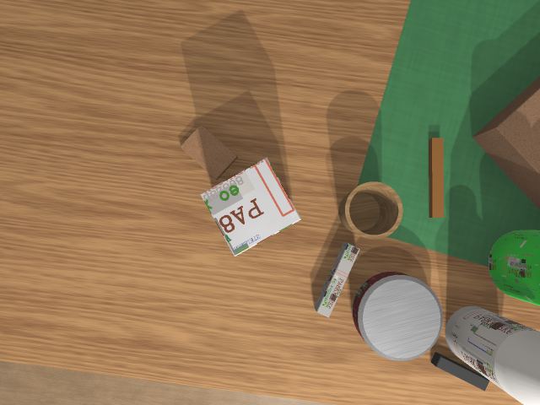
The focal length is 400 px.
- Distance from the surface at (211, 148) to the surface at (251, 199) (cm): 11.2
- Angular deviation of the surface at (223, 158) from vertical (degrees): 90
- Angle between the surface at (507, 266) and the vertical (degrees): 0
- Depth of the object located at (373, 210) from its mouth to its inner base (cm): 5.2
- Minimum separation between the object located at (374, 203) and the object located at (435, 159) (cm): 5.1
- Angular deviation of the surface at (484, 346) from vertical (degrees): 0
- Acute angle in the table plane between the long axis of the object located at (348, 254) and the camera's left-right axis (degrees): 65
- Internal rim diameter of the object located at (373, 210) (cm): 4.6
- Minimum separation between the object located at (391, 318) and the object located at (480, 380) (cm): 2.1
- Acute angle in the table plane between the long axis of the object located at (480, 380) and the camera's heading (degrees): 63
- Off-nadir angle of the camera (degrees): 3
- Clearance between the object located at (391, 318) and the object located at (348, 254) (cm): 2.0
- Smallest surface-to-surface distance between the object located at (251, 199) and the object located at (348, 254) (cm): 5.8
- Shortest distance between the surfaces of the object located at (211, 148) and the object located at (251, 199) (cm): 1.7
